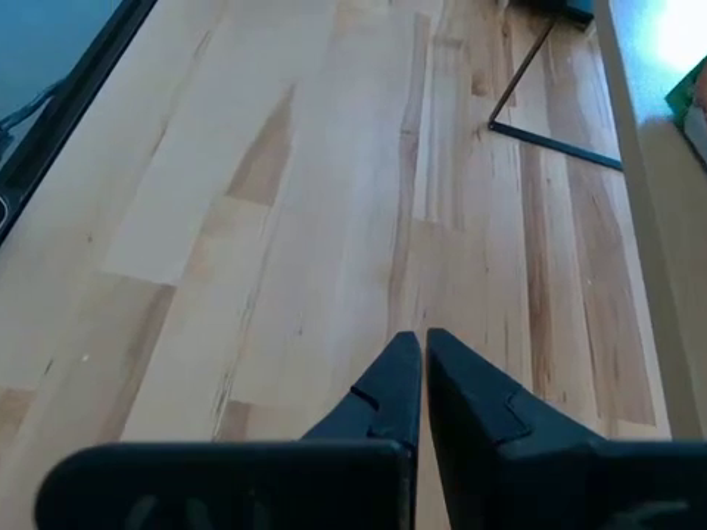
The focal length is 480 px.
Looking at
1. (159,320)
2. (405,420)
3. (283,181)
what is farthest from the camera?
(283,181)

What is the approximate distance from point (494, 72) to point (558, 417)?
1.468 ft

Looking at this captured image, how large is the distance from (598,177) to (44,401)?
0.421 meters

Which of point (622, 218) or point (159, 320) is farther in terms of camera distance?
point (622, 218)

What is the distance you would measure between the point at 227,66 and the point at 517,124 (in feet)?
0.811

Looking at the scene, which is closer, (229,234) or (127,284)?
(127,284)

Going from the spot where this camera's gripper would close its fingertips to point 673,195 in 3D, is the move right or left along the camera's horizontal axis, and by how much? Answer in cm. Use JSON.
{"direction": "right", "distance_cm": 11.0}

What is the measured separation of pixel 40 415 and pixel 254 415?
0.321ft

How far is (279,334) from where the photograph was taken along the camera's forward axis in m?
0.274

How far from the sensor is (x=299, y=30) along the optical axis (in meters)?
0.415

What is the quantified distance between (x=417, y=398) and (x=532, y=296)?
0.913ft

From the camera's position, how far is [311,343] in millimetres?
275

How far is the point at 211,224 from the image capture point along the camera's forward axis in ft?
0.988

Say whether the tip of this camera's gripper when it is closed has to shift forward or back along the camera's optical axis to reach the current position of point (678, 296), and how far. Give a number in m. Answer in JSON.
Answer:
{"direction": "forward", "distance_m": 0.047}

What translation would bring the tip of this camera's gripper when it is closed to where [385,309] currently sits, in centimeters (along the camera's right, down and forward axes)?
(0.3, 0.9, 18.8)

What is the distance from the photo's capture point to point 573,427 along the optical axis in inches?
2.39

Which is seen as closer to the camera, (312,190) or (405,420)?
(405,420)

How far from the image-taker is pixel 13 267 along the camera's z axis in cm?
26.4

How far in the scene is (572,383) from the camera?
296mm

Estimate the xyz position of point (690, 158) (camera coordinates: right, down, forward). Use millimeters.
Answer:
(145, -46, 196)

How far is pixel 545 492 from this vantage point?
4.5cm

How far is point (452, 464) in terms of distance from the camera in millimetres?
78

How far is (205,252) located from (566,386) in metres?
0.238

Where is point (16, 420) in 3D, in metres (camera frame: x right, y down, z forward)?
(-0.156, 0.072, 0.229)

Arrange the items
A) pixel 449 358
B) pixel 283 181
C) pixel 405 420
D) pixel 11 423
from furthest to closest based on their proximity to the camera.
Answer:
1. pixel 283 181
2. pixel 11 423
3. pixel 449 358
4. pixel 405 420

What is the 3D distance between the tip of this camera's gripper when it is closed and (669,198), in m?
0.137

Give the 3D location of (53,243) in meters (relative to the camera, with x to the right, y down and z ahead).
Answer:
(-0.167, -0.012, 0.275)
